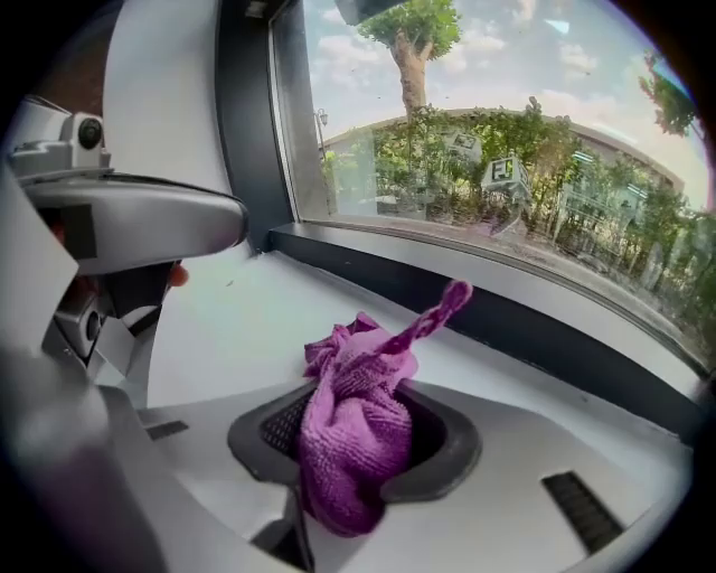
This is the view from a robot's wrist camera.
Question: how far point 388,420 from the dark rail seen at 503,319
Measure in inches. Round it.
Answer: About 5 inches apart.

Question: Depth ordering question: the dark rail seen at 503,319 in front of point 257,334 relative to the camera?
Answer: Yes

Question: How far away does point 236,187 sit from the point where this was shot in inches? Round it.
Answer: Approximately 11 inches.

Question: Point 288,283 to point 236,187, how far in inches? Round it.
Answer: Around 10 inches, point to point.

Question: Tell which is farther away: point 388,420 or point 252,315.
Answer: Point 252,315 is further away.

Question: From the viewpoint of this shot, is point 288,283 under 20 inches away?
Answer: Yes

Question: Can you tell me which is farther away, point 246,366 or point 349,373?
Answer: Point 246,366, it's more distant.

